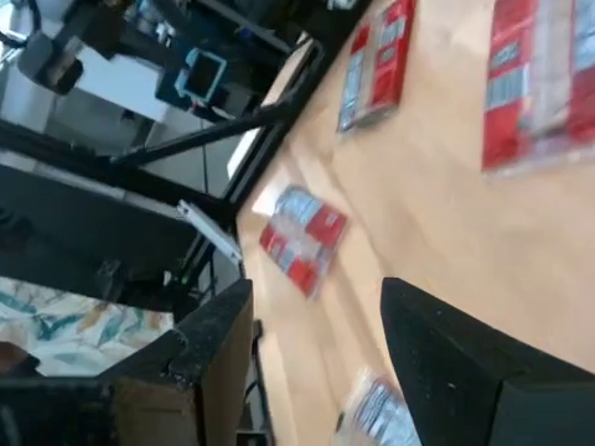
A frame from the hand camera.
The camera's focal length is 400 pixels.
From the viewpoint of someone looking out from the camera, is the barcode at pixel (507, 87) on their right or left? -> Right.
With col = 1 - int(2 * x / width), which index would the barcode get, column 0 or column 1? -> Column 0.
